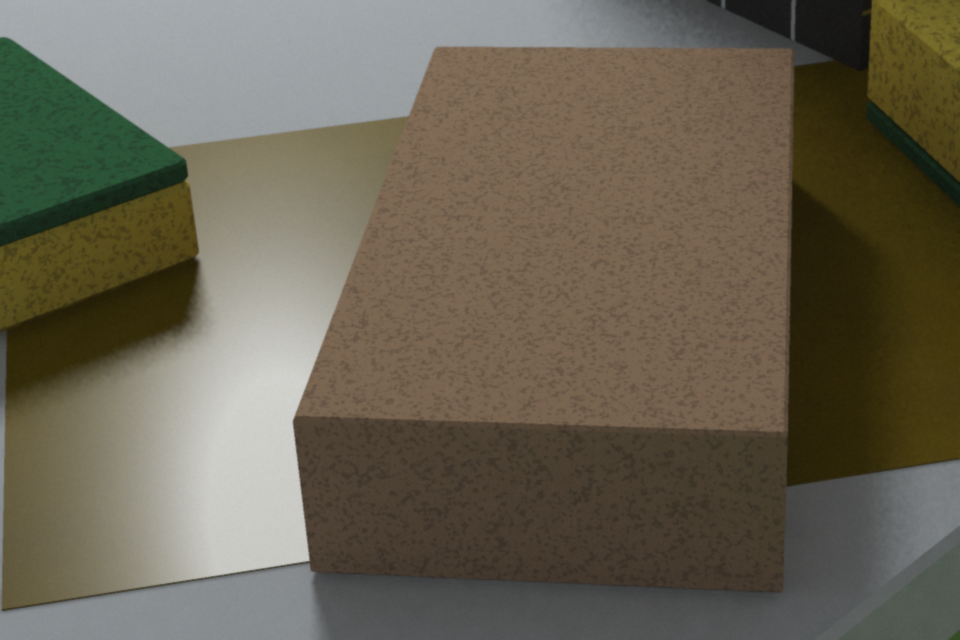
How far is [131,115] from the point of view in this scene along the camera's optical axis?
0.632 metres

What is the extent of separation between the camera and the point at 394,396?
415mm

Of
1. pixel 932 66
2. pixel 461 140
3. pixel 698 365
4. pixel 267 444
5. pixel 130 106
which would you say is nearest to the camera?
pixel 698 365

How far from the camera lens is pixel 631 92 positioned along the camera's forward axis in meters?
0.532

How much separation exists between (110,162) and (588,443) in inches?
7.43

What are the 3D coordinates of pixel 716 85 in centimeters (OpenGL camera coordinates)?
(6.2, 6.1, -53.3)

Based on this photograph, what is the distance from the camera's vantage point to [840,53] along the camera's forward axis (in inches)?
24.93

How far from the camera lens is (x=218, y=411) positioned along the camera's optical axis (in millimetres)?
486

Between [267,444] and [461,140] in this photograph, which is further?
[461,140]

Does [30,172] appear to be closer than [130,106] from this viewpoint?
Yes

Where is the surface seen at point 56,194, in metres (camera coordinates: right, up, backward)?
(-0.108, 0.032, -0.521)

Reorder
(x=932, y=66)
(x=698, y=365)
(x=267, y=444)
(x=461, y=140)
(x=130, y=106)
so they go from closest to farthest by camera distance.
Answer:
(x=698, y=365) → (x=267, y=444) → (x=461, y=140) → (x=932, y=66) → (x=130, y=106)

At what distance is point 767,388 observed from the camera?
41.0 centimetres

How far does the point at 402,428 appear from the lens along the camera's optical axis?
0.408 metres

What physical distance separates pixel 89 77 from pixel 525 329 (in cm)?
27.3

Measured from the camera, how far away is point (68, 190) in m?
0.523

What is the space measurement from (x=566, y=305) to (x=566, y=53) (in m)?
0.133

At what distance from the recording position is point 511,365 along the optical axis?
42.2 cm

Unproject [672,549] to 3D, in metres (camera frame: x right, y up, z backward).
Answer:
(0.039, -0.046, -0.414)

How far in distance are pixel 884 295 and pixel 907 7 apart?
98mm

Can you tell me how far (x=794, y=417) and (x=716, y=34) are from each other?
222 millimetres

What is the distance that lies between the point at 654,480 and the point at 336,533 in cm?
6.8
